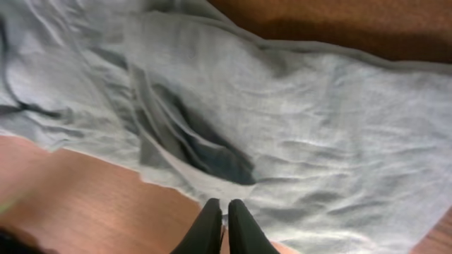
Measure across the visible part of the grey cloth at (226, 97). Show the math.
Actual size ≈ 13.7 cm
Edge pixels: (199, 201), (244, 31)
Size in the image = √((244 − 199)² + (201 − 31)²) = 176 px
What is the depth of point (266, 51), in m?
0.138
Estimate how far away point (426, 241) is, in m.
0.173
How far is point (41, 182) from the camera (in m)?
0.294
